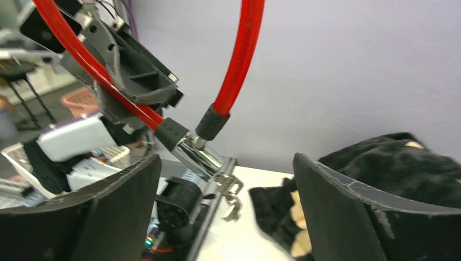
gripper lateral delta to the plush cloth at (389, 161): 27.8 cm to the right
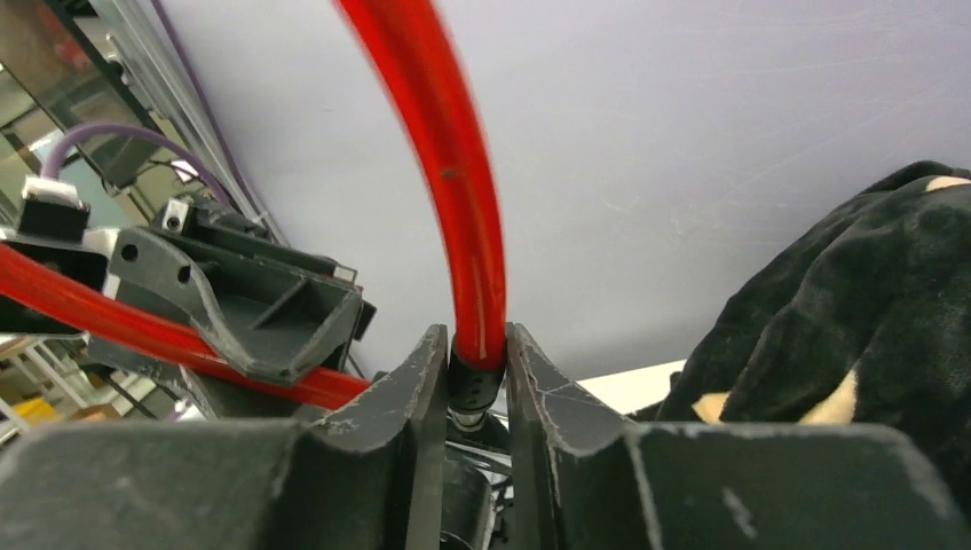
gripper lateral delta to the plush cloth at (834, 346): 22.9 cm to the right
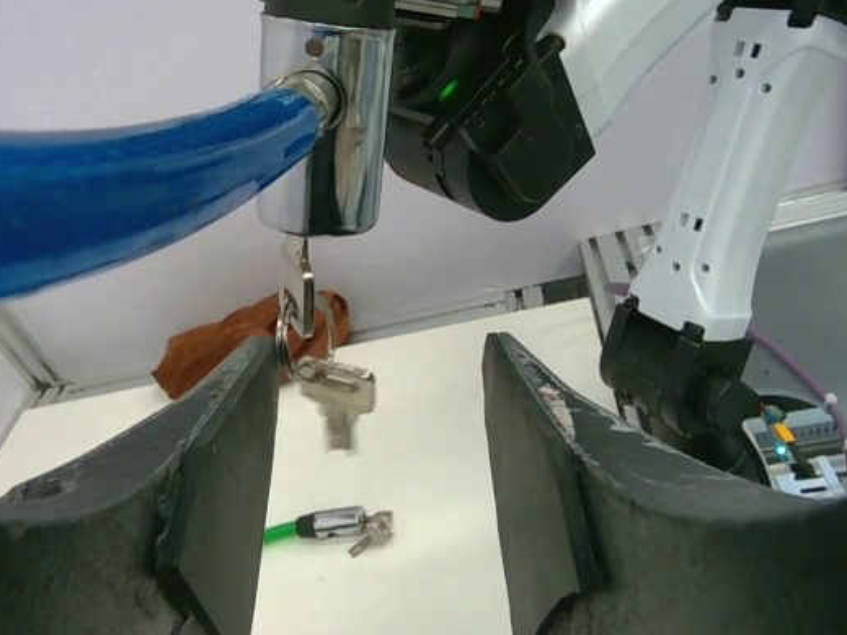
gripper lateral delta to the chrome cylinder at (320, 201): 1.0 cm to the left
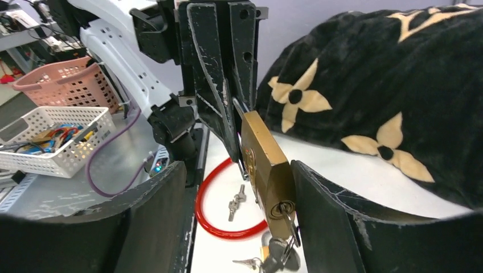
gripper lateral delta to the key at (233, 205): 1.0 cm to the left
